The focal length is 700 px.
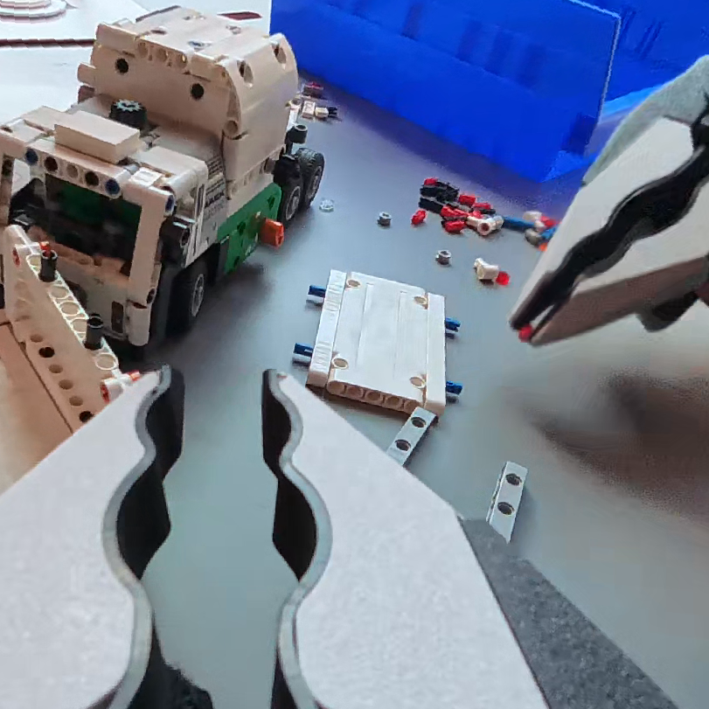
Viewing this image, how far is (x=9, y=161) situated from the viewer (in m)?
0.242

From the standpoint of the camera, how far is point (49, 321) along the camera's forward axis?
0.710ft

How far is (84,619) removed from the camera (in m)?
0.073

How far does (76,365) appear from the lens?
0.209 meters

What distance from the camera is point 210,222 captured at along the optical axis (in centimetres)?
27.7

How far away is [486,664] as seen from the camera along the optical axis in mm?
75

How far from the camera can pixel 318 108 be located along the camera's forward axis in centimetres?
53.4

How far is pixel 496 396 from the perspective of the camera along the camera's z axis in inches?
12.50

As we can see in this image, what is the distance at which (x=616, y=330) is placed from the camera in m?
0.389
